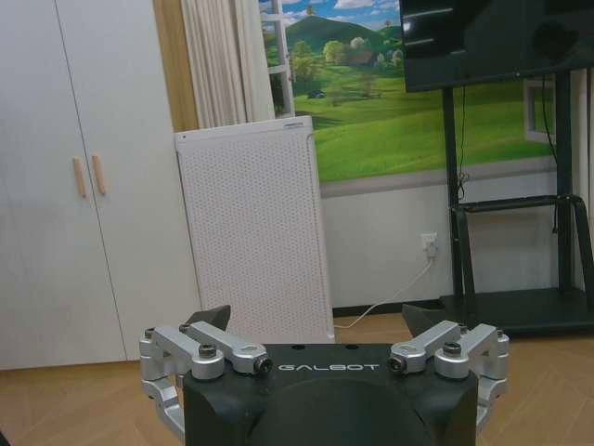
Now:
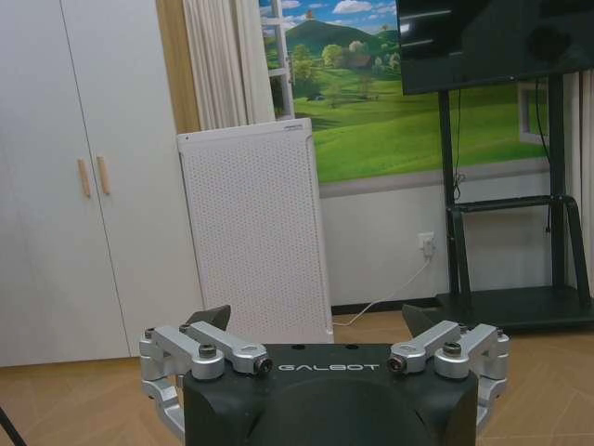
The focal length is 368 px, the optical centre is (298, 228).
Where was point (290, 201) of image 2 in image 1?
[290, 201]
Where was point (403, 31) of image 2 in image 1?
[405, 29]
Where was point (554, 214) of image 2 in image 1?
[561, 214]
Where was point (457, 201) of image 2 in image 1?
[461, 201]
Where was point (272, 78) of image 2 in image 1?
[272, 76]
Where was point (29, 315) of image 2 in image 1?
[23, 318]
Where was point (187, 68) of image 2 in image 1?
[184, 65]
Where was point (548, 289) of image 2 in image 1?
[554, 291]
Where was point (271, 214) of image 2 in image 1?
[271, 214]
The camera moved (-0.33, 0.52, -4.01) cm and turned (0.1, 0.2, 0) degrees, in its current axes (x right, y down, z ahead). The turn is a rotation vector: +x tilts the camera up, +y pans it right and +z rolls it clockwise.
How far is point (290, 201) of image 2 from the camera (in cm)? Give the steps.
In image 1: (290, 201)
Lens distortion: small
With the camera's turn undone = (290, 201) rotated by (-0.1, -0.2, 0) degrees = (289, 202)
Parallax in x = 289 − 290 = -1 px, too small to triangulate
Depth by eye ≈ 150.9 cm
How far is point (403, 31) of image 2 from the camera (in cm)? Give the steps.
In image 1: (405, 29)
Lens distortion: small
With the camera's turn undone = (405, 29) rotated by (-0.1, -0.2, 0) degrees = (404, 30)
Parallax in x = 404 − 403 = 1 px, too small to triangulate
Depth by eye ≈ 163.6 cm
